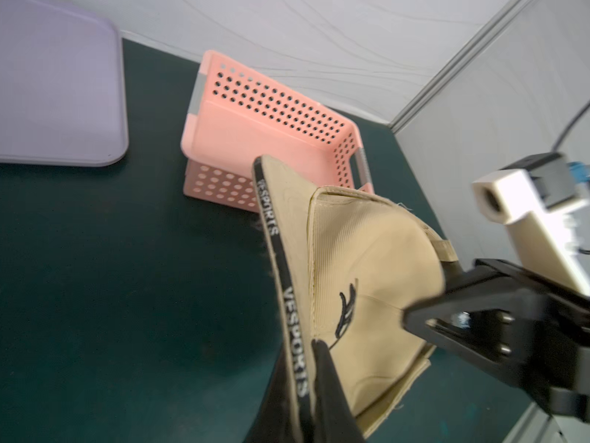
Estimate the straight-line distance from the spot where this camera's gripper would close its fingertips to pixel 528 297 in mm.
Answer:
155

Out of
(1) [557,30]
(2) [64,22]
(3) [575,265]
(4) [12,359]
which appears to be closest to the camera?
(3) [575,265]

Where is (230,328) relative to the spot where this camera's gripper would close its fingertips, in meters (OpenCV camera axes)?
(-0.077, 0.067, 0.196)

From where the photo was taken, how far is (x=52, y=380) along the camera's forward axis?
0.212 m

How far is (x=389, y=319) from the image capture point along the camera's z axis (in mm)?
172

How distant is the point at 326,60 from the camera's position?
0.553m

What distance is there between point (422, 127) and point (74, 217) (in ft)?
2.734

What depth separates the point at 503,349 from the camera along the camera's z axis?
15.9 centimetres

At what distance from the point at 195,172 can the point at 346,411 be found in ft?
0.909

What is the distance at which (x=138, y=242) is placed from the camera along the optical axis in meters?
0.285

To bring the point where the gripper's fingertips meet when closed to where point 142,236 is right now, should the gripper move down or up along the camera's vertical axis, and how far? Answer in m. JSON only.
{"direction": "up", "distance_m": 0.032}

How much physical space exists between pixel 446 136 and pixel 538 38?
0.255 m

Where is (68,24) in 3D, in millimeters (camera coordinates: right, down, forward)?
(-322, -263, 359)

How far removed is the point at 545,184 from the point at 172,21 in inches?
21.41

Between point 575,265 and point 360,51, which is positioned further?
point 360,51

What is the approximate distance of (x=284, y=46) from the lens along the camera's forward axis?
50.4 centimetres

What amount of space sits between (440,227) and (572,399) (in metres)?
0.572

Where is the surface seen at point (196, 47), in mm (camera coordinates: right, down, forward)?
(-183, -305, 463)

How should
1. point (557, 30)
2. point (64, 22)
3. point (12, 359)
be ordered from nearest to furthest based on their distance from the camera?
point (12, 359) → point (64, 22) → point (557, 30)

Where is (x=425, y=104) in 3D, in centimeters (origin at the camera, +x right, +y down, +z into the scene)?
(40.0, -33.6, 73.4)

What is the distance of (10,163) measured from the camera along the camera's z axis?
26.1cm

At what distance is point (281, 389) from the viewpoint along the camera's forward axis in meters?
0.070

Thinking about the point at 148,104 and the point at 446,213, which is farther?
the point at 446,213

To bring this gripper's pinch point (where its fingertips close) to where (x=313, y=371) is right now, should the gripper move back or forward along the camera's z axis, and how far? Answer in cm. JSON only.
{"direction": "back", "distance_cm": 2.6}

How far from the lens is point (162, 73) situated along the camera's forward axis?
413mm

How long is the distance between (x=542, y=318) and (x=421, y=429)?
296 mm

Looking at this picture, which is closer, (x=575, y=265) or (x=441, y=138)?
(x=575, y=265)
